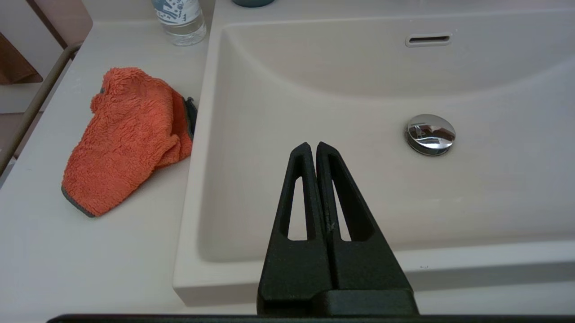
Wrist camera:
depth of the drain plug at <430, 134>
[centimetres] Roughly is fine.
42
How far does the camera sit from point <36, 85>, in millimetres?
595
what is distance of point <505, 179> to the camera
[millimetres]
375
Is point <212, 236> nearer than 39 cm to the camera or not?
yes
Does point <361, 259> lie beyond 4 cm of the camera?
yes
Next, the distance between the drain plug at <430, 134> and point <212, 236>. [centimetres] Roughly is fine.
33
